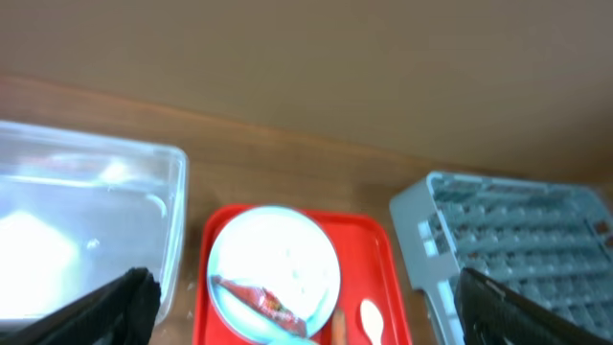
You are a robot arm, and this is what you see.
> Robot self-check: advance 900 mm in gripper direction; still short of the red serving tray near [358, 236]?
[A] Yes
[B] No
B
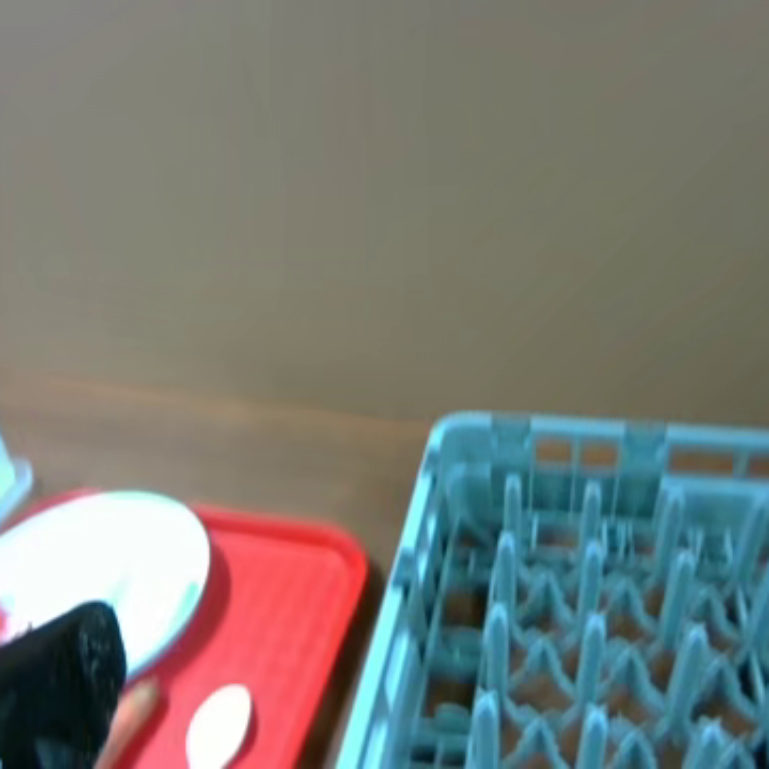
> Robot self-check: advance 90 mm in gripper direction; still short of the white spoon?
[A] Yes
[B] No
A
